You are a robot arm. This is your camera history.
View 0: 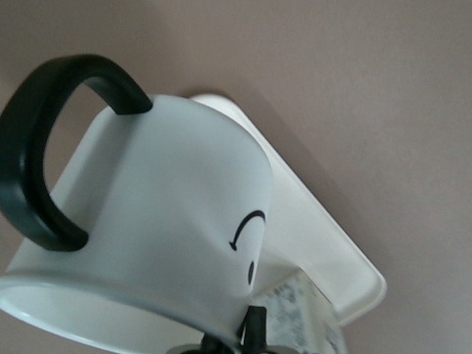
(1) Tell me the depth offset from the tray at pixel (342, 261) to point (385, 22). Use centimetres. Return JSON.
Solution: {"estimate_cm": -10.2}
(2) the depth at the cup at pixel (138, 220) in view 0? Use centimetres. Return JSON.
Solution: {"estimate_cm": 12.9}
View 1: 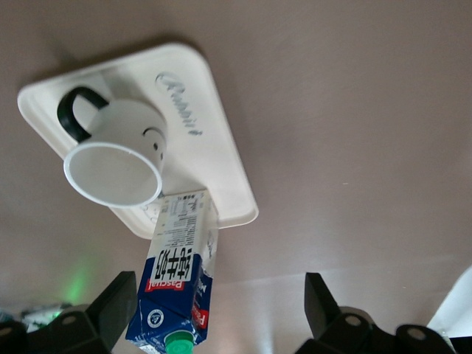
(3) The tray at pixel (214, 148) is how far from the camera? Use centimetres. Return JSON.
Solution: {"estimate_cm": 37.2}
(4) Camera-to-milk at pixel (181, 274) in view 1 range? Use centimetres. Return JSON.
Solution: {"estimate_cm": 34.4}
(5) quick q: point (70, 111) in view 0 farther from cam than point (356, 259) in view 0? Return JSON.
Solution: {"estimate": false}
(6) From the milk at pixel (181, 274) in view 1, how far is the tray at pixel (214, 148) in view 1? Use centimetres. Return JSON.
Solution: {"estimate_cm": 16.2}
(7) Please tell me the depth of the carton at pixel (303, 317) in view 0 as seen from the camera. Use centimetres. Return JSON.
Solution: {"estimate_cm": 37.0}
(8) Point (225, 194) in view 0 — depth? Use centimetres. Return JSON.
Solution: {"estimate_cm": 14.6}
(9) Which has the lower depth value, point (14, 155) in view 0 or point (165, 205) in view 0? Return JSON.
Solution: {"estimate": "point (14, 155) in view 0"}
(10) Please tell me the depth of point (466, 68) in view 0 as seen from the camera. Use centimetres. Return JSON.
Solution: {"estimate_cm": 33.6}
